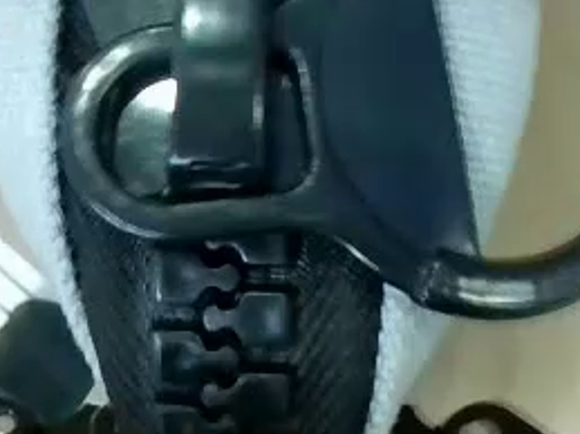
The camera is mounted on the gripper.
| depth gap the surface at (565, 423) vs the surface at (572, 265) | 12.7 cm |
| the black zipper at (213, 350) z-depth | 8.3 cm |
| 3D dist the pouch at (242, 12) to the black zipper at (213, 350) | 3.4 cm |
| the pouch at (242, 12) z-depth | 7.7 cm |
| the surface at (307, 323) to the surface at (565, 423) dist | 15.2 cm |
